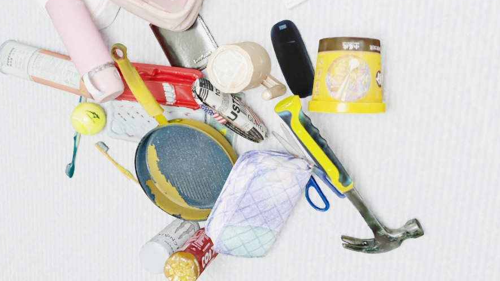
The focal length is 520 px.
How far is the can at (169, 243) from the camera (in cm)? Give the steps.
Edges: (190, 221), (148, 271)
Physical span ≈ 11.9 cm
Span in the image = √((190 − 148)² + (271 − 221)²) = 65 px
Distance from the camera = focal length × physical span / span in the image = 520 × 11.9 / 65 = 95.2 cm
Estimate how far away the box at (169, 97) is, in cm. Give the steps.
Edges: (105, 111), (203, 111)
Physical span ≈ 18.1 cm
Span in the image = 203 − 105 = 98 px
Distance from the camera = focal length × physical span / span in the image = 520 × 18.1 / 98 = 96.0 cm
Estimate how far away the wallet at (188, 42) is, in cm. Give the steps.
Edges: (150, 24), (217, 47)
Physical span ≈ 12.8 cm
Span in the image = √((217 − 150)² + (47 − 24)²) = 71 px
Distance from the camera = focal length × physical span / span in the image = 520 × 12.8 / 71 = 93.7 cm
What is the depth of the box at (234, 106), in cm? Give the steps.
Edges: (192, 84), (267, 136)
Physical span ≈ 15.3 cm
Span in the image = √((267 − 192)² + (136 − 84)²) = 91 px
Distance from the camera = focal length × physical span / span in the image = 520 × 15.3 / 91 = 87.4 cm
